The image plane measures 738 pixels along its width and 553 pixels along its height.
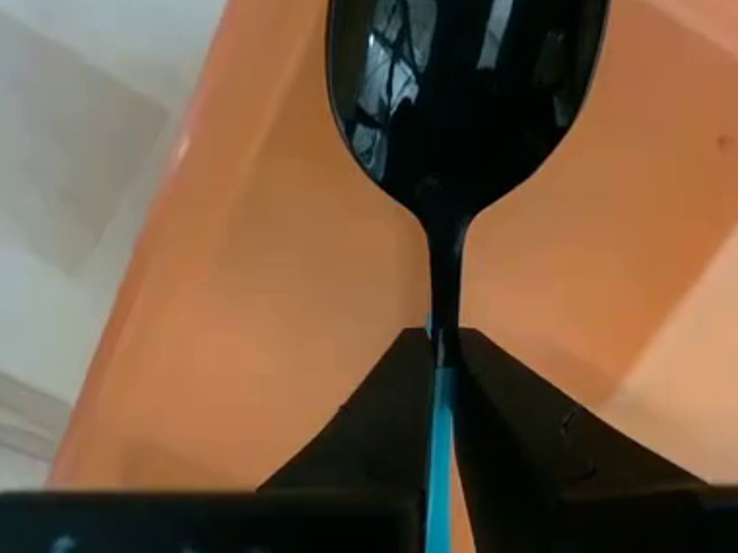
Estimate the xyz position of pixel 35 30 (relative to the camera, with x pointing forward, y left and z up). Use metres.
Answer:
(0.120, 0.063, 0.047)

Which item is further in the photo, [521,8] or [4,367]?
[4,367]

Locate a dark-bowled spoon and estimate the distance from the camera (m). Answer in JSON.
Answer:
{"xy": [469, 45], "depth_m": 0.084}

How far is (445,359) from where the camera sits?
0.100 metres

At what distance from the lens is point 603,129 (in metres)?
0.134

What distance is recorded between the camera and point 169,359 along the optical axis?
15.3 cm

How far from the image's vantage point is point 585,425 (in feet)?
0.233

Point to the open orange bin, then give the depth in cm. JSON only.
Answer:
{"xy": [707, 278], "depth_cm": 15.2}

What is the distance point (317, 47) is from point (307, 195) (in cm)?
3.1

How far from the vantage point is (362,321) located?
0.151m

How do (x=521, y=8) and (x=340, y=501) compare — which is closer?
(x=340, y=501)

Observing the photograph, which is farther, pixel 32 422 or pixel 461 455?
pixel 32 422

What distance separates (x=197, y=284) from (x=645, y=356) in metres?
0.113

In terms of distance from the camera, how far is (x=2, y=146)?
0.129m

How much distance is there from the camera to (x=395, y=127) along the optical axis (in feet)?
0.291

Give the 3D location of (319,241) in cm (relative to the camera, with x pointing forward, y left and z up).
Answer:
(14.2, 1.1, 0.8)

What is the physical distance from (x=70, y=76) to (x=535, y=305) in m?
0.112

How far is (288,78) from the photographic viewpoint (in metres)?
0.127

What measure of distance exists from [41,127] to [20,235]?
0.082ft
